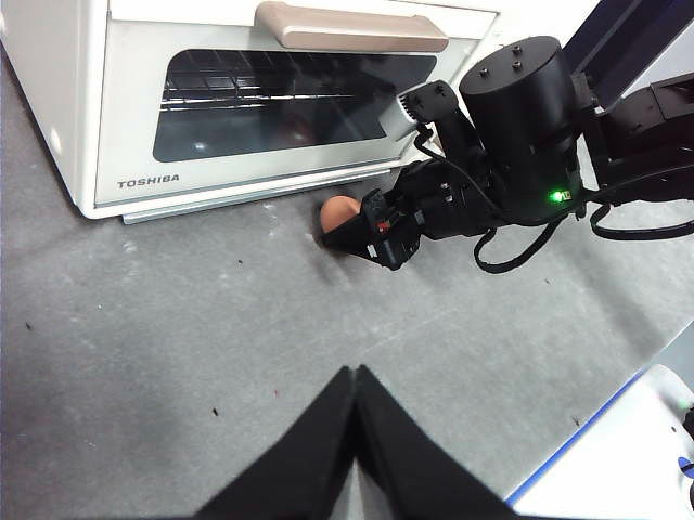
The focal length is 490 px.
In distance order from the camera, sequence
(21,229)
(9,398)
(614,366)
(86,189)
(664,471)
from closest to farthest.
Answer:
1. (9,398)
2. (86,189)
3. (21,229)
4. (664,471)
5. (614,366)

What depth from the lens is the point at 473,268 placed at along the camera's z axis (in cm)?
51.8

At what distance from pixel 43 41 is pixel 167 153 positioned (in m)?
0.090

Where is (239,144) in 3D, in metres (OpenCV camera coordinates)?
(-0.084, -0.084, 0.356)

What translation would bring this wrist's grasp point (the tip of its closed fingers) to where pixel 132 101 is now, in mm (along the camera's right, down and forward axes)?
(-123, -117, 149)

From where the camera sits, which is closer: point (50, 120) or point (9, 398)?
point (9, 398)

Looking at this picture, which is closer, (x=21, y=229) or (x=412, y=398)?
(x=21, y=229)

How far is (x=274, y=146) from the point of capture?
38.1 centimetres

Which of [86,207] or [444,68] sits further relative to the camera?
[444,68]

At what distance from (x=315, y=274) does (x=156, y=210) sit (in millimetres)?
135

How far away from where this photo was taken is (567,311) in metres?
0.543

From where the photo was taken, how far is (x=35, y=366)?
291 millimetres

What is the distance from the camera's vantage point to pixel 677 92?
0.276m

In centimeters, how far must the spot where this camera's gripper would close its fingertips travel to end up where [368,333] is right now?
28.8

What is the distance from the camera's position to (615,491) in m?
0.422

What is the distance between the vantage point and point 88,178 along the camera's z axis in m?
0.303

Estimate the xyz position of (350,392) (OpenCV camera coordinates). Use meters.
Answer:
(-0.001, 0.028, 0.104)

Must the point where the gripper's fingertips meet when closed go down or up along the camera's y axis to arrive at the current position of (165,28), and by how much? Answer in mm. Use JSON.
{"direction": "up", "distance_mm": 145}

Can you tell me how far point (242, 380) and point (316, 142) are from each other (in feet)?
0.650

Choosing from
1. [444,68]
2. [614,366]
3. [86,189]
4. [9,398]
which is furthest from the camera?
[614,366]

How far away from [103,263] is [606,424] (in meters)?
0.454

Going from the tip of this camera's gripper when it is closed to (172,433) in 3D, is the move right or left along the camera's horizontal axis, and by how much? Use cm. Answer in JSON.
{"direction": "left", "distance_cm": 11.2}

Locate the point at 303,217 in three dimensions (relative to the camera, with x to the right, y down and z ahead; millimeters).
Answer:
(-48, -40, 455)

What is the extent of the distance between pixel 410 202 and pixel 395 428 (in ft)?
1.032

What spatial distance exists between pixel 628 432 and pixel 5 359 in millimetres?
508

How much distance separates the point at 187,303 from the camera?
356 millimetres

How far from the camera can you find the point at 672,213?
0.825 metres
